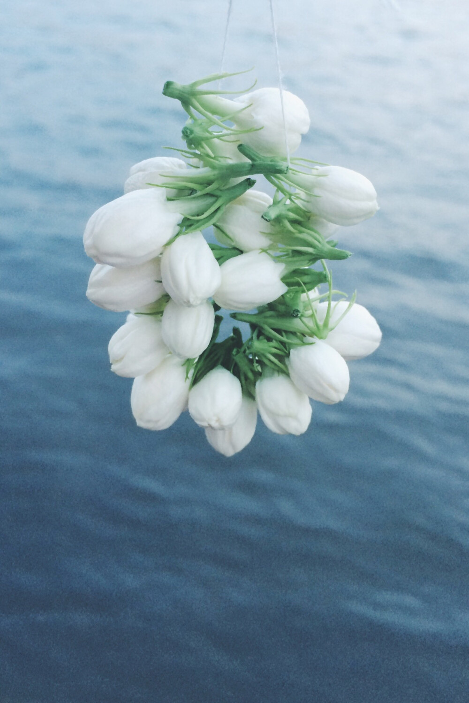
the closed jasmine bud at (251, 114) long side - 24 mm
required jaw opening for the closed jasmine bud at (251, 114) - 9 mm
the white flower bud at (131, 228) aperture needed - 11 mm
the jasmine bud garland at (232, 271) width - 44 mm
the white flower bud at (131, 228) depth (from camera) - 173 mm
